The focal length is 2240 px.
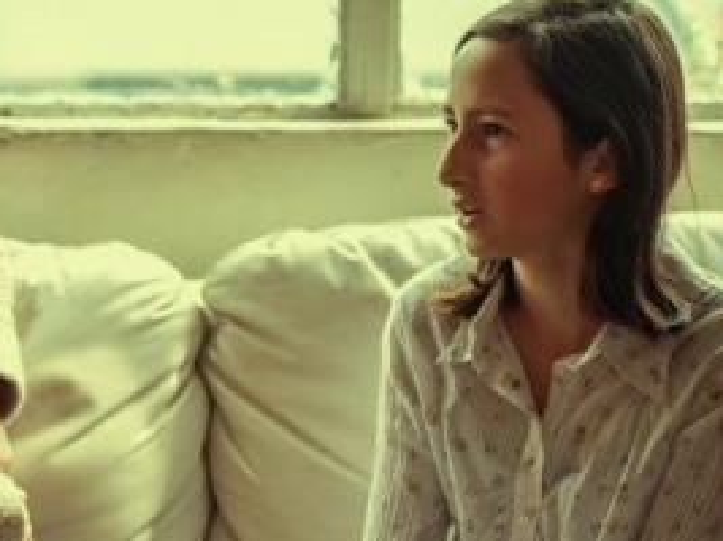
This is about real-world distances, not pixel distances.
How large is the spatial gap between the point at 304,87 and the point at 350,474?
0.64 metres

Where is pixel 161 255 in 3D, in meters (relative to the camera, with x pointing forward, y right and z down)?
(2.74, -0.25, -0.02)

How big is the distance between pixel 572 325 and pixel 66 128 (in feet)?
2.80

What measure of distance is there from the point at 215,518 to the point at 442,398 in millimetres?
447

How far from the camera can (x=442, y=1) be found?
112 inches

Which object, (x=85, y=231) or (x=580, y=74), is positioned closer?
(x=580, y=74)

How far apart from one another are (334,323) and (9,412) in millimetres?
365

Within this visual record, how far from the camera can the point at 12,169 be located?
2702 millimetres

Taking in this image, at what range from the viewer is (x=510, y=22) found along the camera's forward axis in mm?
2041

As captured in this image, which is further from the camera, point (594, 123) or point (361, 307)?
point (361, 307)

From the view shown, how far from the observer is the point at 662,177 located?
2063mm

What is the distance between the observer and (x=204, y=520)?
8.03 ft

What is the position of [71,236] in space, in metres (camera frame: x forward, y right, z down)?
(2.72, -0.35, -0.04)

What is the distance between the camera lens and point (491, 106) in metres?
2.03

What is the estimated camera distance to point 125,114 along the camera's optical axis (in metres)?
2.80

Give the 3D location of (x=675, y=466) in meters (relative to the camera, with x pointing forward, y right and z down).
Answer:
(1.97, 0.27, 0.17)

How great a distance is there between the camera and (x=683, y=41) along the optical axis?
9.39 feet

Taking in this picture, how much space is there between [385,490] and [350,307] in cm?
34

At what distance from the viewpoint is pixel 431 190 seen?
108 inches

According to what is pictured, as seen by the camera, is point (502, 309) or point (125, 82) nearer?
point (502, 309)

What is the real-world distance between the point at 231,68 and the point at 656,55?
883 millimetres
